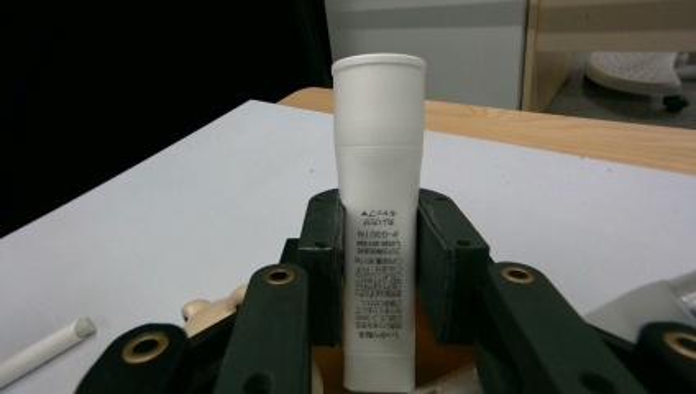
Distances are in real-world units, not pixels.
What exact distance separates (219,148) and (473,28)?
1.180 meters

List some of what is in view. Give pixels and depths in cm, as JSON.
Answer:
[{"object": "printed tube", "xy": [378, 164], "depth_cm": 7.6}]

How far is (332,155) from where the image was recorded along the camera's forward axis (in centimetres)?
33.3

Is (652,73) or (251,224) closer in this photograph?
(251,224)

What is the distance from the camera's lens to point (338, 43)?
1658 mm

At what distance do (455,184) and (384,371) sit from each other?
20.0cm

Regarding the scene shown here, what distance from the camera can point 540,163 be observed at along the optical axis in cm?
25.8

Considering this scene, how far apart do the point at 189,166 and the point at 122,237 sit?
0.105 m

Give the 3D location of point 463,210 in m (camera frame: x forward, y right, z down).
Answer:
(0.237, 0.077, 0.010)

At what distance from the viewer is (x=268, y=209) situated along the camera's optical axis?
0.286m

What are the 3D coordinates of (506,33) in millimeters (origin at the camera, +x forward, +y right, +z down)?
(1208, 541, -555)

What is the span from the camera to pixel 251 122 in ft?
1.435

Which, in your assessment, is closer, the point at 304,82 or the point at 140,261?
the point at 140,261

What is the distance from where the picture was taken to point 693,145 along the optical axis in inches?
10.58

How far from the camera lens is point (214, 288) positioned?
230 millimetres

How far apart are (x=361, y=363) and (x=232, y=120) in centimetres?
42.6

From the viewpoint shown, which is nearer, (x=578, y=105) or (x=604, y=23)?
(x=604, y=23)

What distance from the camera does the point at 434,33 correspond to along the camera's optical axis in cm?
135.8
